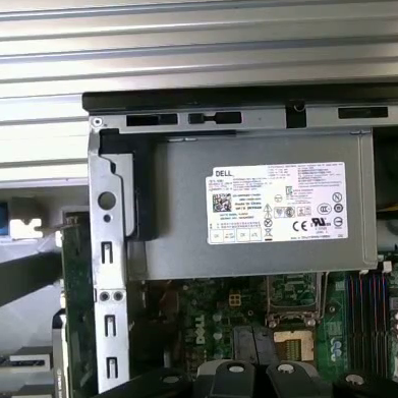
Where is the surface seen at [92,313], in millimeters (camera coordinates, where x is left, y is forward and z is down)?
(90, 343, 98)

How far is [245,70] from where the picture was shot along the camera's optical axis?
0.379m

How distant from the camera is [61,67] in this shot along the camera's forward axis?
1.281 feet

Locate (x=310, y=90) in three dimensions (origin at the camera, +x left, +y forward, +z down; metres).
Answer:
(-0.059, 0.211, -0.057)

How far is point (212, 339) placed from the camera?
14.21 inches

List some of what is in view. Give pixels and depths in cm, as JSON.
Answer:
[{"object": "narrow strip", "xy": [79, 302], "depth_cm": 31.9}]

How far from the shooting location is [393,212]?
0.355m

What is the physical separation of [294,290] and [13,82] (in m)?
0.327

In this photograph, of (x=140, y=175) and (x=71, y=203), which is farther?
(x=71, y=203)

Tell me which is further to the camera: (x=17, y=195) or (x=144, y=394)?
(x=17, y=195)

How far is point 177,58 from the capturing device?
0.384 m

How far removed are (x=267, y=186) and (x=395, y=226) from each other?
0.682ft

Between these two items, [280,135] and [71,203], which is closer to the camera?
[280,135]

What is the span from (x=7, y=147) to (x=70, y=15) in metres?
0.137

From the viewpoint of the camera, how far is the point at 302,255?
219 mm

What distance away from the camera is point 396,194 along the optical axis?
14.23 inches

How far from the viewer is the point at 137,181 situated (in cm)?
21.3

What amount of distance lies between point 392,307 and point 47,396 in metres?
0.319
